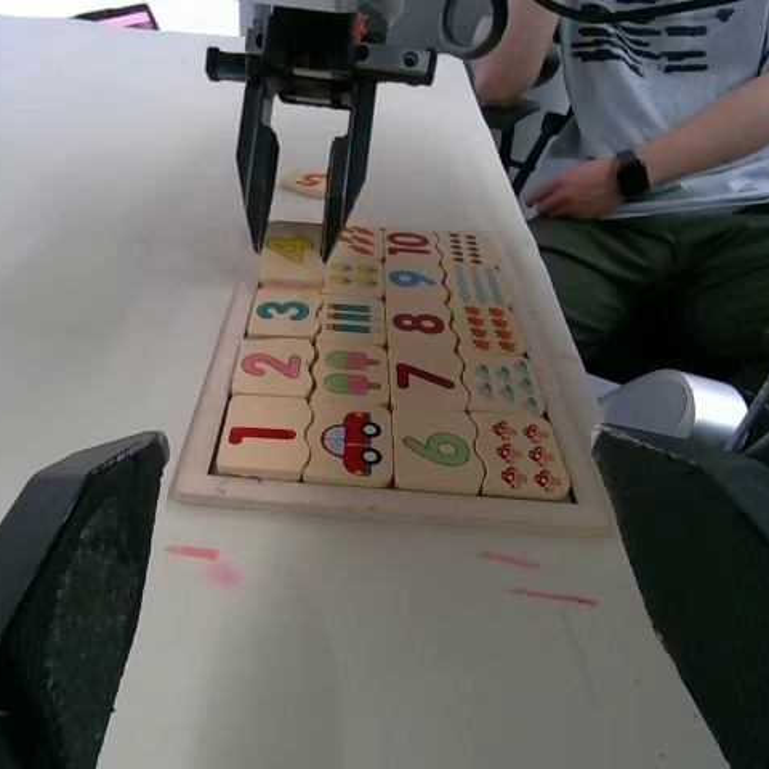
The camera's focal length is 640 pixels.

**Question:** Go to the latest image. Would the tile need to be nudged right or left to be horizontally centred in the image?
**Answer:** right

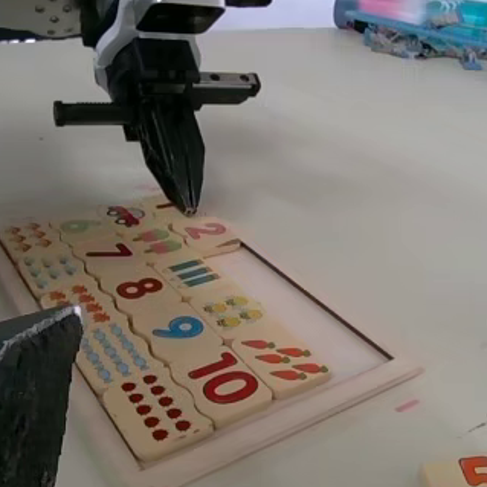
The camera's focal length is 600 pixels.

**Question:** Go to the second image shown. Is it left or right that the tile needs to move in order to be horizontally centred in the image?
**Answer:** right

